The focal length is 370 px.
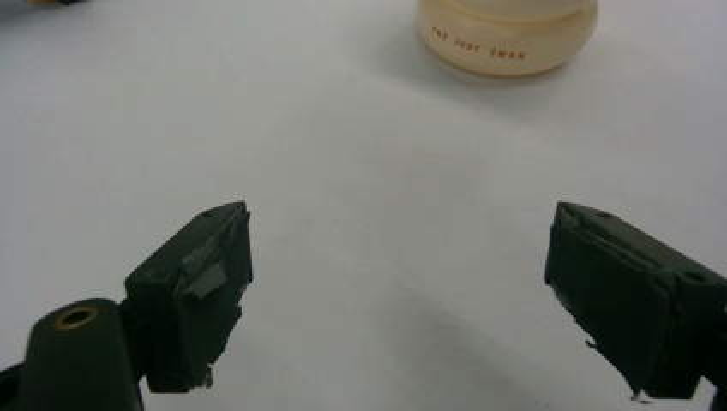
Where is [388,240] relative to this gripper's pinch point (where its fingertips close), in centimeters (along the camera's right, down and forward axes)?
(0.2, 0.6, 4.5)

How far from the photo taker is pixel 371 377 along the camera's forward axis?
12.8 cm

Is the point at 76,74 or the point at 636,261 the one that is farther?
the point at 76,74

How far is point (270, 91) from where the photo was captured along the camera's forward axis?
0.715 ft

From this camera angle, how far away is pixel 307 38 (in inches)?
9.75

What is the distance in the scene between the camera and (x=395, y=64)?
225 millimetres

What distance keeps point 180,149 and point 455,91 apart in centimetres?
15.2

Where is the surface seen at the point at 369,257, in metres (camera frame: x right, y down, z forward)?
(0.003, 0.021, 0.154)

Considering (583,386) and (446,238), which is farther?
(446,238)

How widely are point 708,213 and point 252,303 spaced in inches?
7.61

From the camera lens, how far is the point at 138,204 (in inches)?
6.94

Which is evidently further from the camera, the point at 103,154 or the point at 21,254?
the point at 103,154

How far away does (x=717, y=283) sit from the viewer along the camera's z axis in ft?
0.200

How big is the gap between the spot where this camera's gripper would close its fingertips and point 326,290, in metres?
0.048

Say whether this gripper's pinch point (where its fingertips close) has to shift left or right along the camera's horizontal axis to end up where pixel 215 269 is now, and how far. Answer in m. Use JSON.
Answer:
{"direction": "left", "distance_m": 0.040}

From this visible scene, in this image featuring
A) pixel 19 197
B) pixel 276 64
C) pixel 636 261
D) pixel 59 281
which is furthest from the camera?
pixel 276 64

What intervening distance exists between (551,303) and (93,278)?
18.5 centimetres

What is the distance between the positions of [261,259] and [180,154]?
0.264 ft

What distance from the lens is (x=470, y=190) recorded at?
169 millimetres

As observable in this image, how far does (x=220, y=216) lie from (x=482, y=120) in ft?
0.497

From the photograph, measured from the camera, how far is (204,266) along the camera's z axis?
2.91 inches

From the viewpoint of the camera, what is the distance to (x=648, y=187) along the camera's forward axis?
165 mm

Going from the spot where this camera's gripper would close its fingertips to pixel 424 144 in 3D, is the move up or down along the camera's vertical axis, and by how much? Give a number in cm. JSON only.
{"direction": "up", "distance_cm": 3.9}

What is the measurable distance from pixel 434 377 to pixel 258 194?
4.30 inches

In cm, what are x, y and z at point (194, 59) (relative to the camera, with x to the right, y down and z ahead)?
(-10.9, -9.6, 24.2)

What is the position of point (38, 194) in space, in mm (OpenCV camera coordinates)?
(-161, -6, 184)

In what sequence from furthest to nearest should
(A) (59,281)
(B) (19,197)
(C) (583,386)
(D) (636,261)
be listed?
(B) (19,197) > (A) (59,281) > (C) (583,386) > (D) (636,261)
